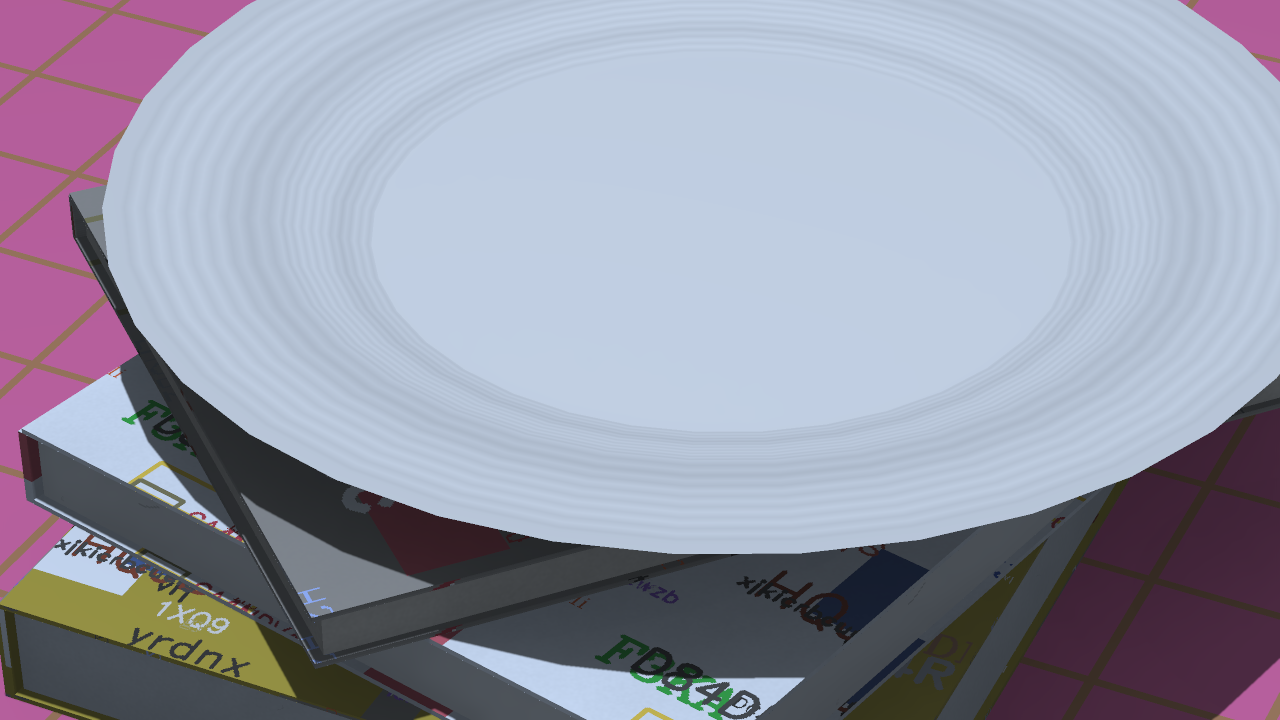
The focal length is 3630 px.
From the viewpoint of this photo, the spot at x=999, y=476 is 572 millimeters away.
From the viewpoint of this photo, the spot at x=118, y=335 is 711 millimeters away.
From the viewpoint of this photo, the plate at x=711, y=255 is 641 millimeters away.
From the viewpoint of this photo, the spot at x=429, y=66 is 687 millimeters away.
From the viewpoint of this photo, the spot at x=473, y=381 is 608 millimeters away.
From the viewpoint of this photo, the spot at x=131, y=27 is 810 millimeters away.
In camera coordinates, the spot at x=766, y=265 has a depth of 638 millimeters.
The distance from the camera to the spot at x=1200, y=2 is 819 millimeters.
